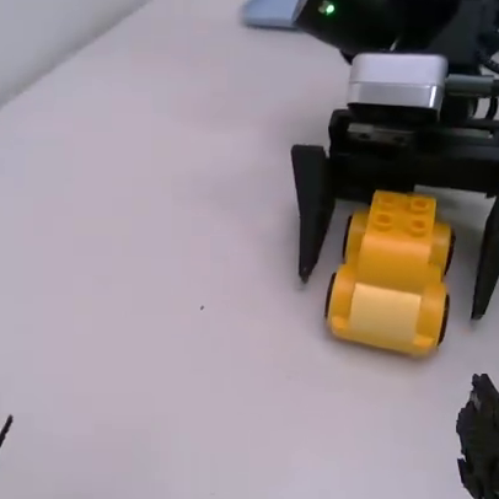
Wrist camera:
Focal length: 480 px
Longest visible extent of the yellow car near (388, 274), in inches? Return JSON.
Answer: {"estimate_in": 3}
